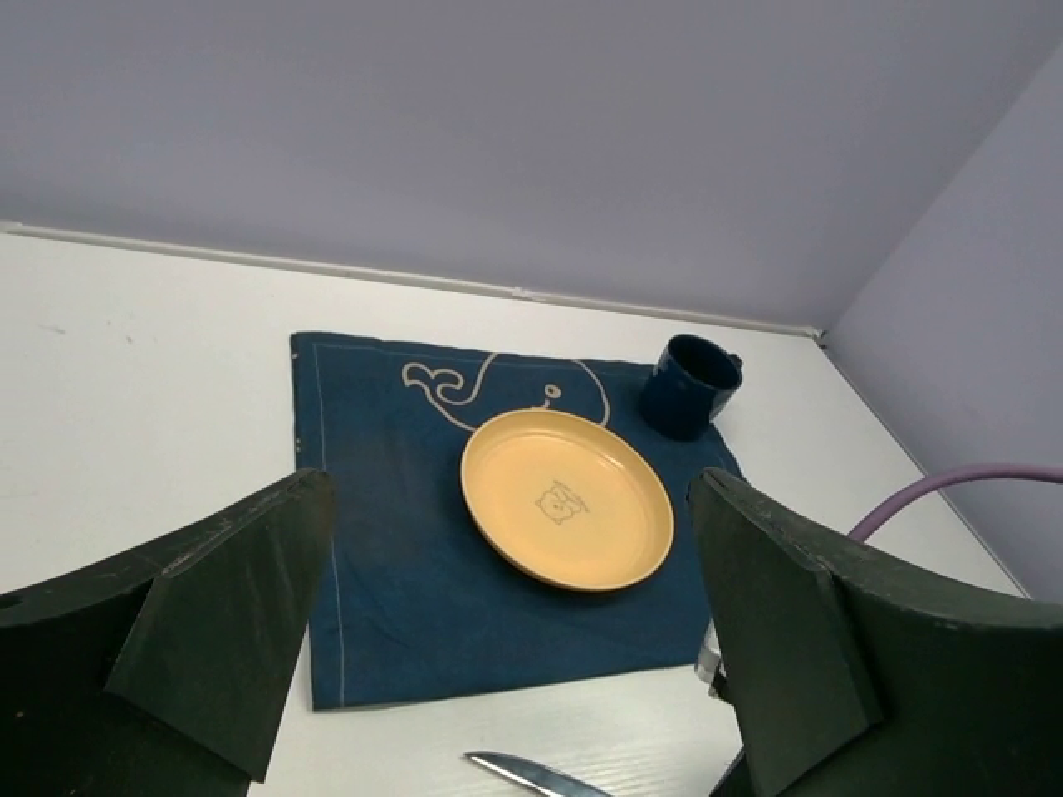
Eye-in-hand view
the dark blue mug aperture needed (mm): 82
length (the dark blue mug) (mm): 115
more distant: the plate or the utensil at (540, 772): plate
